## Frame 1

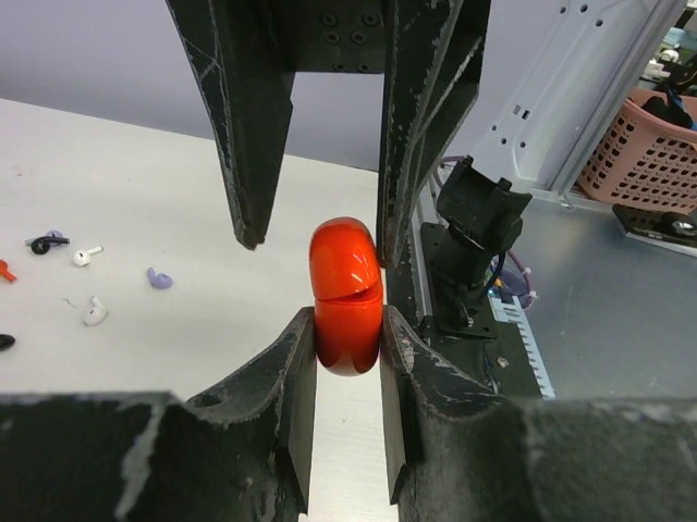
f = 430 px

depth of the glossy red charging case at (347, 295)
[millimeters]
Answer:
119 mm.
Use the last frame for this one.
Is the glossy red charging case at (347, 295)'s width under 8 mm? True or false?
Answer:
False.
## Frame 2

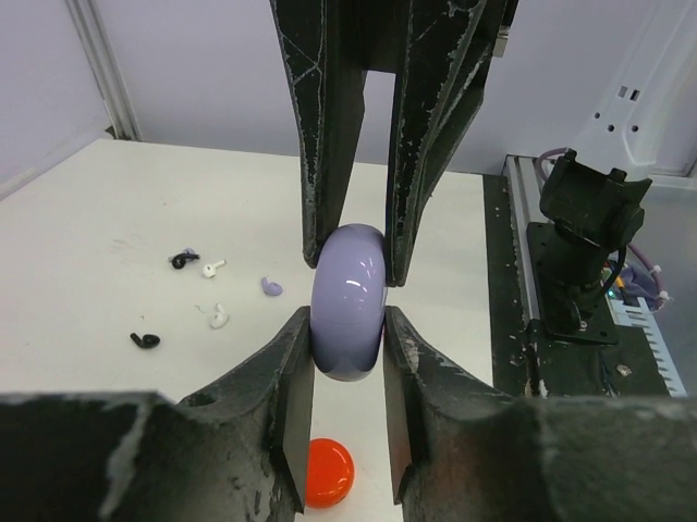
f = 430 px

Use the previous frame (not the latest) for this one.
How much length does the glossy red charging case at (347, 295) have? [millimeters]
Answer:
47 mm.
